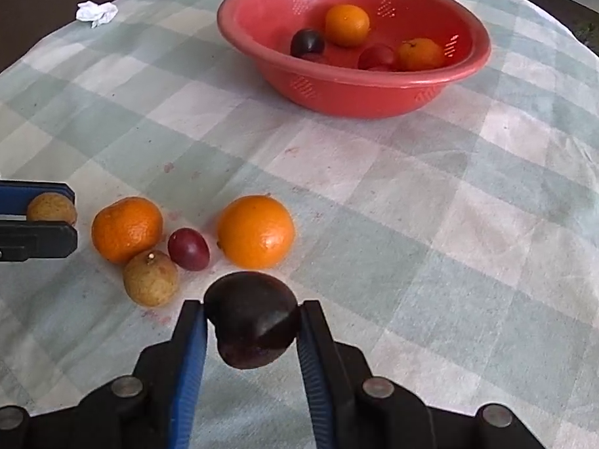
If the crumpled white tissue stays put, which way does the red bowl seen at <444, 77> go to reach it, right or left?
Left
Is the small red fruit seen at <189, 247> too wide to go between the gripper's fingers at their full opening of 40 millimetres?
No
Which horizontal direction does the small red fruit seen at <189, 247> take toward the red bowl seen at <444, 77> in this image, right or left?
Right
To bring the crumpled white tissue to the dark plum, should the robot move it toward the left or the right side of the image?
Right
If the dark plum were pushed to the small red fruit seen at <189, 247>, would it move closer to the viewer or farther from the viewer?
Farther
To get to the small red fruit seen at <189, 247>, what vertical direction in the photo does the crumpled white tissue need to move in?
Down
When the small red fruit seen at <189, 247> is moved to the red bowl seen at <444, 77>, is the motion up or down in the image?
Up
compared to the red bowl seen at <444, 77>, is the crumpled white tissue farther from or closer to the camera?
Farther
